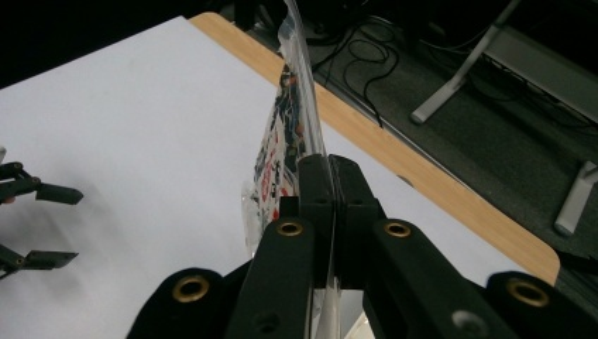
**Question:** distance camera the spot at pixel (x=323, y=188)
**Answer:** 8.9 centimetres

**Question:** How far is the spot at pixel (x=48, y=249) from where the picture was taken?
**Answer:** 35.4 centimetres

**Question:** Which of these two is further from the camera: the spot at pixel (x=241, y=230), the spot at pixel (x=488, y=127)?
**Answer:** the spot at pixel (x=488, y=127)

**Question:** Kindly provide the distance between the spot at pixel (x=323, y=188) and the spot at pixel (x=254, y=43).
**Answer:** 60.4 centimetres

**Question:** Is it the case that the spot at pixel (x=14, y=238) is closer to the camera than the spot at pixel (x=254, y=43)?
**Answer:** yep

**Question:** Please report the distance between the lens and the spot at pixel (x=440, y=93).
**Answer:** 155.2 centimetres

